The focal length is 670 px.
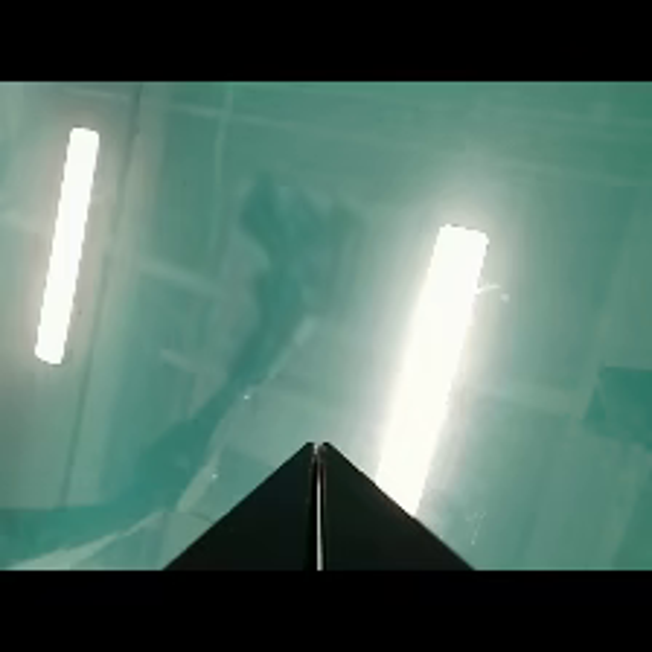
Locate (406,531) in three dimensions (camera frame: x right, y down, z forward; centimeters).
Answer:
(2.2, 3.0, 11.9)

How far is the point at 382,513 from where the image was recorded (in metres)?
0.126

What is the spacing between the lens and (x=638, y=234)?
0.990 feet

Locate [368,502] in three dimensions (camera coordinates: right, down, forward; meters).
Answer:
(0.017, 0.028, 0.131)

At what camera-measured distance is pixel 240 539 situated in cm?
11.3

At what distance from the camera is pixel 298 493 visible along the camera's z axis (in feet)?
0.437

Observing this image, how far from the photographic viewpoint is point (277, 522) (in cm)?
12.0

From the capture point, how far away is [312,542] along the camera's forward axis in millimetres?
115

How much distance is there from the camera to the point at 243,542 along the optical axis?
11.2cm

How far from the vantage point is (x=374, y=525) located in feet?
0.397

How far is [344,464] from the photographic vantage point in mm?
154
